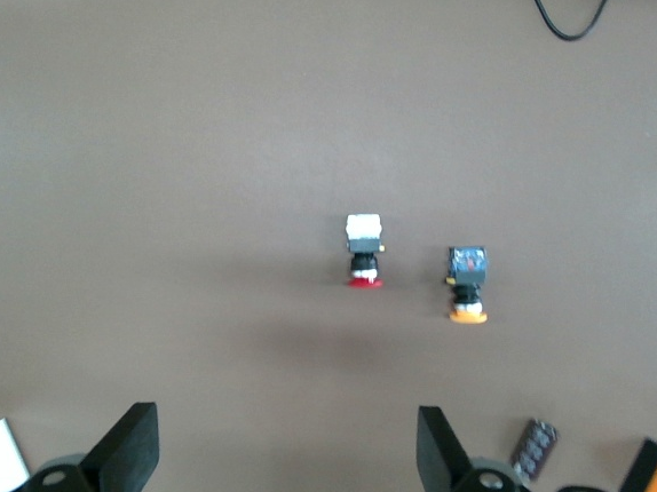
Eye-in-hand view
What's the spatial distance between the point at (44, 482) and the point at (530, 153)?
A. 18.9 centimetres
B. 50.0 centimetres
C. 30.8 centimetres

B

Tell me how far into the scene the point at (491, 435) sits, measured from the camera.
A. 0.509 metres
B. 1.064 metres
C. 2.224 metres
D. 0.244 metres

A

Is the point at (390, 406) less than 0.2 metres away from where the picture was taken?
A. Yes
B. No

B

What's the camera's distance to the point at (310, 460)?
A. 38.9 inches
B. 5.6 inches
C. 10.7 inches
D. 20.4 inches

D

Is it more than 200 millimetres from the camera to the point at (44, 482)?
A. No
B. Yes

A

